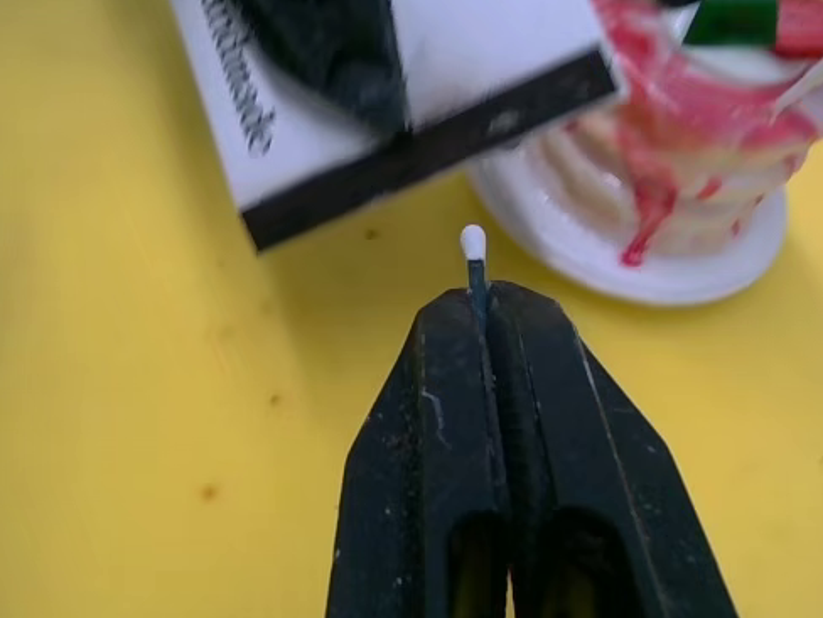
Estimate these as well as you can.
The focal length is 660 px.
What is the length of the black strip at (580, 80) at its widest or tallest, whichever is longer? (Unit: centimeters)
approx. 8.1 cm
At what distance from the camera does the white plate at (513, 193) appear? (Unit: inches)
approx. 8.6 in
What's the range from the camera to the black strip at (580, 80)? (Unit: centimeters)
approx. 12.9 cm
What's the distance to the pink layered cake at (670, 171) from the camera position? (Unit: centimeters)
approx. 18.5 cm
